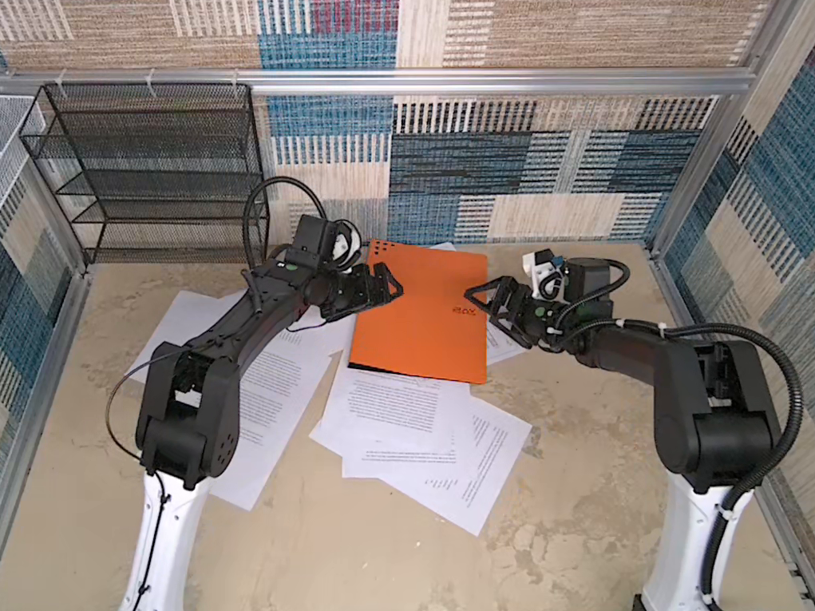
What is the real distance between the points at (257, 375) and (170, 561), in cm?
43.3
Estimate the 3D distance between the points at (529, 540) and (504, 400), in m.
0.227
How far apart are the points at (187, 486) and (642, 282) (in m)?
0.953
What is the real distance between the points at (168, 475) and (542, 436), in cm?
60.8
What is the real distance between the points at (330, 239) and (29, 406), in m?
0.643
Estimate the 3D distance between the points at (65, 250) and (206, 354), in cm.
74.5
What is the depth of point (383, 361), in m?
1.044
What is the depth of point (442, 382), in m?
1.028
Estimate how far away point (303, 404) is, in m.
1.007
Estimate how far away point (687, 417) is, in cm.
56.5
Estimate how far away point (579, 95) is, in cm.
102.6
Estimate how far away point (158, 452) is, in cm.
63.0
